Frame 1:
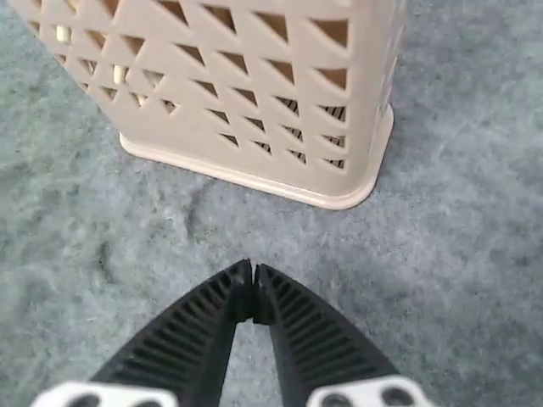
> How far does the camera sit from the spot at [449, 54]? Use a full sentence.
The camera's distance to the spot at [449, 54] comes out to 21.7 centimeters.
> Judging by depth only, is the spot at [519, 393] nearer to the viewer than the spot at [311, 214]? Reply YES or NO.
YES.
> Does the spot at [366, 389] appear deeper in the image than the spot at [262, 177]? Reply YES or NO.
NO.
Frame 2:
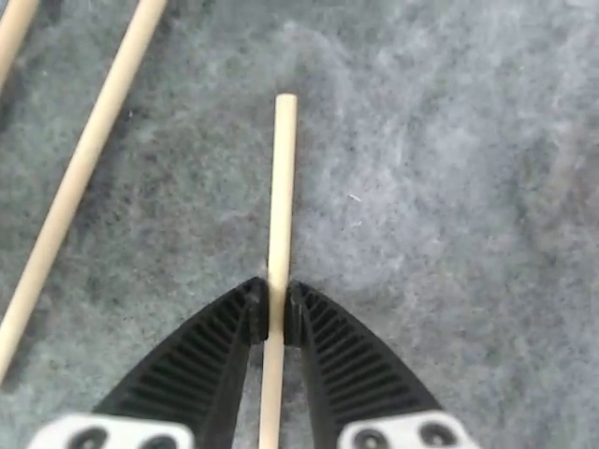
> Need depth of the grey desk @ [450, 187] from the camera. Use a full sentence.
The camera depth at the grey desk @ [450, 187] is 14.0 centimeters.
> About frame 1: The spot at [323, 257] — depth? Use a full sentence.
The camera is separated from the spot at [323, 257] by 17.6 centimeters.
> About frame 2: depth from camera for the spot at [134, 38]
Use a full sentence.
The camera depth at the spot at [134, 38] is 12.7 centimeters.
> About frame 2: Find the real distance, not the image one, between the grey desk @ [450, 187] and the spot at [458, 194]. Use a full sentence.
The segment joining the grey desk @ [450, 187] and the spot at [458, 194] has a length of 0.4 centimeters.
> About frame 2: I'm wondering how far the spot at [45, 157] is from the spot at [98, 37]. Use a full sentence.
The straight-line distance between the spot at [98, 37] and the spot at [45, 157] is 4.0 centimeters.
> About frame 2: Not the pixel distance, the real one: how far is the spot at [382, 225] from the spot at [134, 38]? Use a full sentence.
Between the spot at [382, 225] and the spot at [134, 38], the distance is 9.5 centimeters.
